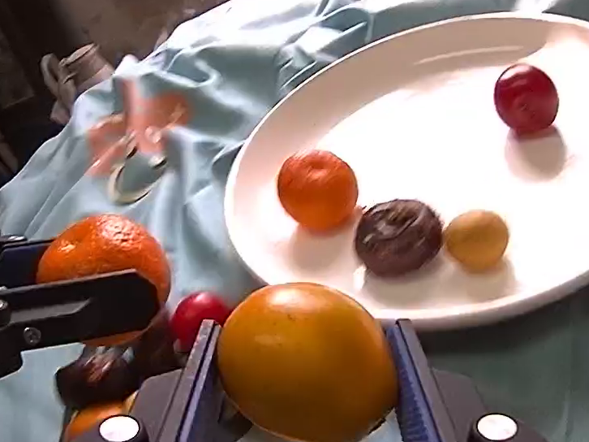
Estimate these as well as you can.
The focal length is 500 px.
How far is the smooth yellow-orange fruit at pixel (305, 361) away from the white plate at pixel (404, 108) (m)?
0.263

Check whether the smooth yellow-orange fruit at pixel (305, 361) measures more than 0.06 m from side to side.
No

The white plate at pixel (404, 108) — depth (m)?
0.332

